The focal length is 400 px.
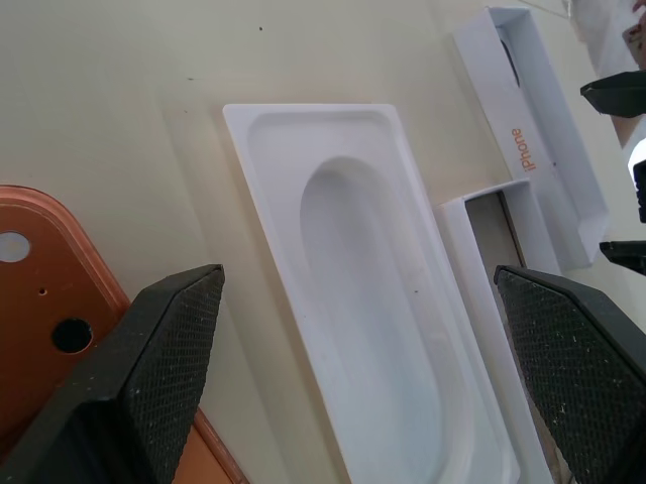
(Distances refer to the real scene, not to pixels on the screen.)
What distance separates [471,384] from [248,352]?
0.09 meters

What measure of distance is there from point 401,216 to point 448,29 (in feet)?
0.57

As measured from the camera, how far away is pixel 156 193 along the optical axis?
0.10 meters

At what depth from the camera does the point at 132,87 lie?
4.16 inches

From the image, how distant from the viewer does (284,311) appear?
4.64 inches

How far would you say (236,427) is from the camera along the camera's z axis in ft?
0.33

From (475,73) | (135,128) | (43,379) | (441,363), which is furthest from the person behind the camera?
(475,73)

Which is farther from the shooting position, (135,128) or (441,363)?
(441,363)

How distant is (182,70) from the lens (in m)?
0.12

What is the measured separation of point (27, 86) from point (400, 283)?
0.415ft

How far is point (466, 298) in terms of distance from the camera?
0.18m

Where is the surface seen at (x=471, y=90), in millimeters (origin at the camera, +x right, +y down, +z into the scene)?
(99, -102, 264)

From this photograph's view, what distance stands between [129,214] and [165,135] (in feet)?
0.08

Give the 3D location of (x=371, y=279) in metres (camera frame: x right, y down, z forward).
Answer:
(0.017, 0.013, 0.142)

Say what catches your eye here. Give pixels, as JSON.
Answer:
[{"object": "lid", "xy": [550, 151]}]

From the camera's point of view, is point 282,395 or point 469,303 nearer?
point 282,395

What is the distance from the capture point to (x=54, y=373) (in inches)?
2.90

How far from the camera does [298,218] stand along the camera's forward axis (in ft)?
0.41
